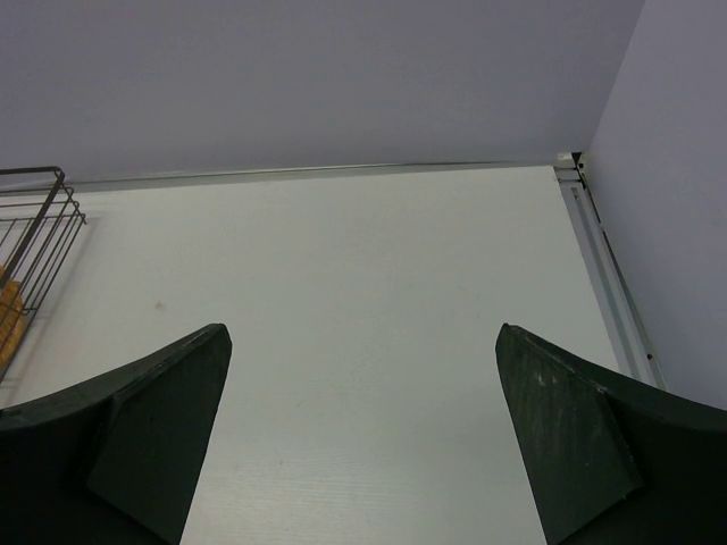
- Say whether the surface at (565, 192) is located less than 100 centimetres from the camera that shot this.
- Yes.
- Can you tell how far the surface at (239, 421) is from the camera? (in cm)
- 54 centimetres.
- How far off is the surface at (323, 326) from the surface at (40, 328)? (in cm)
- 42 centimetres.
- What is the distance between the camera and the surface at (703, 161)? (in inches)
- 18 inches.
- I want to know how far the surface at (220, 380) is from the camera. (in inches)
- 6 inches.
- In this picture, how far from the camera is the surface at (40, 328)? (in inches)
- 26 inches.
